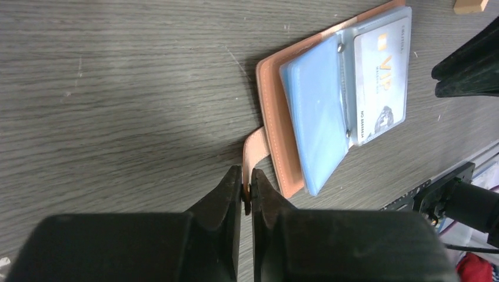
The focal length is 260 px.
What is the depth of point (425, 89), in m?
0.280
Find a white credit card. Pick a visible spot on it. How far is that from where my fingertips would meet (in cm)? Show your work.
Where the fingertips would meet: at (245, 173), depth ≈ 14.9 cm
White credit card: at (382, 45), depth ≈ 18.2 cm
Ahead = object depth - fingertip depth = 18.2 - 14.9 = 3.3 cm
Right of the fingertips ≈ 9.8 cm
Down from the fingertips ≈ -8.8 cm
Distance = √(ahead² + right² + down²) = √(3.3² + 9.8² + (-8.8)²) = 13.6 cm
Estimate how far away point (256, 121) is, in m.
0.161
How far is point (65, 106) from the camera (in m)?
0.104
